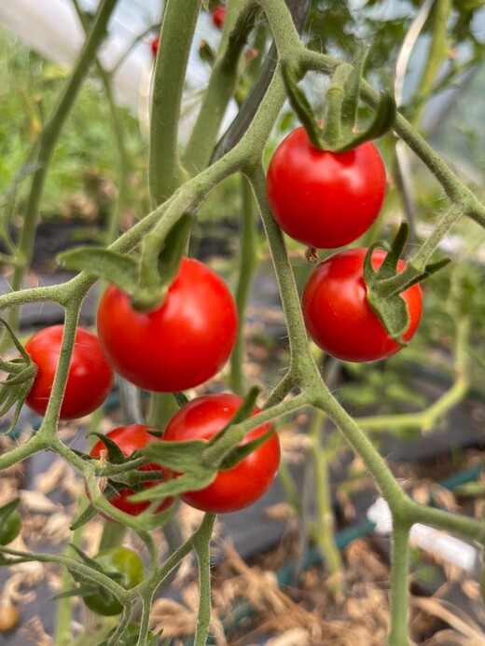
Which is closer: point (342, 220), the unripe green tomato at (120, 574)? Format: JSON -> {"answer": "point (342, 220)"}
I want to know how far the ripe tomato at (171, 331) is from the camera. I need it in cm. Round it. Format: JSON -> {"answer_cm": 18}
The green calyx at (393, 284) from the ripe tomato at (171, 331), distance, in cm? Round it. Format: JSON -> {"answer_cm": 5}
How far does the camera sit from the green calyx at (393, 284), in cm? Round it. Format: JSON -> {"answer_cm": 19}
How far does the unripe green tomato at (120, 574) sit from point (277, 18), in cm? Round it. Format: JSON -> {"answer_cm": 14}
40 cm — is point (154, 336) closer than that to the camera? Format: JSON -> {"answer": true}
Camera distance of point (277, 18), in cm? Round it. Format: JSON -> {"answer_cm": 20}
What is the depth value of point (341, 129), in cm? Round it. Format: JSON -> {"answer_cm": 19}
